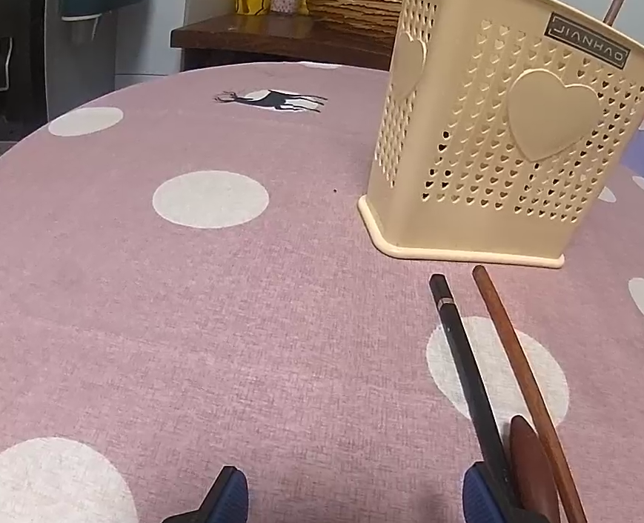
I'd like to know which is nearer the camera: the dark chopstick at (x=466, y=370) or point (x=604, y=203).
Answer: the dark chopstick at (x=466, y=370)
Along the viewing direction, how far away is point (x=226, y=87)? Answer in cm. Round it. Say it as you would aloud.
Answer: forty-five centimetres
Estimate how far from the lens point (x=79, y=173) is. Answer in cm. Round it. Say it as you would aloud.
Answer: twenty-eight centimetres
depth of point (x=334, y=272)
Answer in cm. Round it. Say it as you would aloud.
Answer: twenty-three centimetres
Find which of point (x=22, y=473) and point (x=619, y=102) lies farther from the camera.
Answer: point (x=619, y=102)
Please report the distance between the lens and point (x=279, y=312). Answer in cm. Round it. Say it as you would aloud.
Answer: twenty centimetres
